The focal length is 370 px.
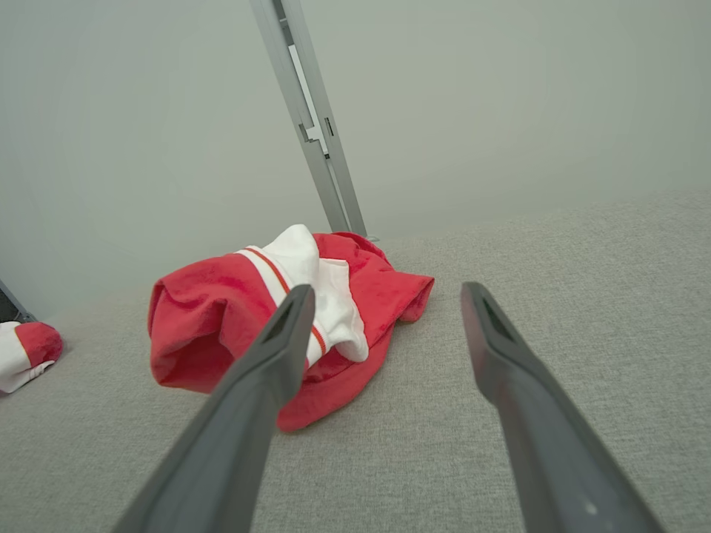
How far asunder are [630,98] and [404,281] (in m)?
0.623

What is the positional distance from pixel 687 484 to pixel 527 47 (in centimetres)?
66.4

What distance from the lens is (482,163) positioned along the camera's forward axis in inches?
27.80

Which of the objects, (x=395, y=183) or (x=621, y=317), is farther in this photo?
(x=395, y=183)

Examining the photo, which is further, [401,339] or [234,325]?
[401,339]

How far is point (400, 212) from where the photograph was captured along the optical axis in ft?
2.578

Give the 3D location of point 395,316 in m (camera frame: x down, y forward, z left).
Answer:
(0.039, 0.280, -0.032)

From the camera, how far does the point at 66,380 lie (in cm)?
39.2

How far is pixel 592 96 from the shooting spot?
0.618 metres

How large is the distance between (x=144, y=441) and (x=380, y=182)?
606mm

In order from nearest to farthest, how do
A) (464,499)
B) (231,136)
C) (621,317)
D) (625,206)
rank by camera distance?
(464,499) → (621,317) → (625,206) → (231,136)

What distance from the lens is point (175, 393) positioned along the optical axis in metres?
0.317

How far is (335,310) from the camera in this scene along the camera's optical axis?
25.5 centimetres

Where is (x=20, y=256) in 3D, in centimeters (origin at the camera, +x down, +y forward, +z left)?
(-2.7, 100.4, 90.4)

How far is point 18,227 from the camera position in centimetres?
95.7

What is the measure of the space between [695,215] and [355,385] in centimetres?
37.1

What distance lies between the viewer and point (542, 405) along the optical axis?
0.068m

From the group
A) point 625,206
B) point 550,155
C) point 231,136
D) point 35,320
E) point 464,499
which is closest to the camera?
point 464,499

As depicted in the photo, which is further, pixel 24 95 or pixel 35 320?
pixel 35 320

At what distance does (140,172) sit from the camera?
2.723 ft

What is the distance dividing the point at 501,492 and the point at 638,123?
731 mm

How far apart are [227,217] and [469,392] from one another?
2.452 feet

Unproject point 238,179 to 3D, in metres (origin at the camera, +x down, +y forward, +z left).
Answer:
(-0.188, 0.805, 0.252)
